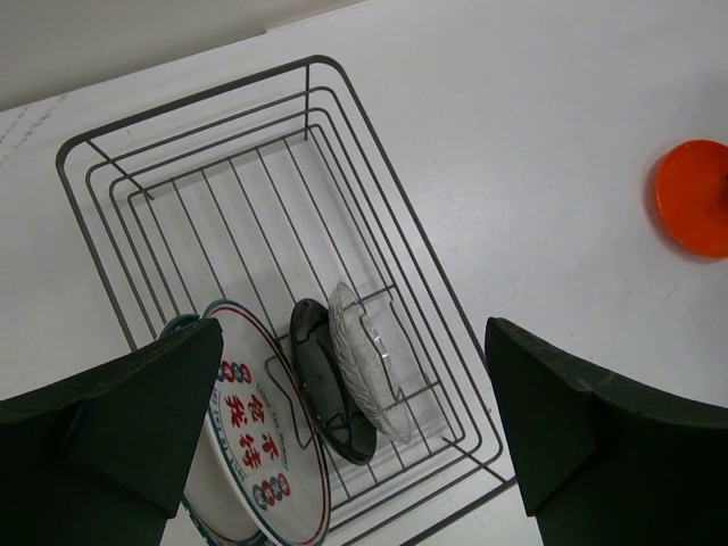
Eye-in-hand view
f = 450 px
- So how far away from us is the spot at pixel x=703, y=81 in this picture?
- Close to 58.3 centimeters.
- Estimate depth: the dish rack near x=398, y=216.
- I'd say 49.3 centimeters.
- Camera-to-spot at pixel x=535, y=287 range?
- That's 50.6 centimeters.
- Depth of the spot at pixel x=0, y=369 from the viewer?
- The camera is 41.6 centimeters from the spot at pixel x=0, y=369.
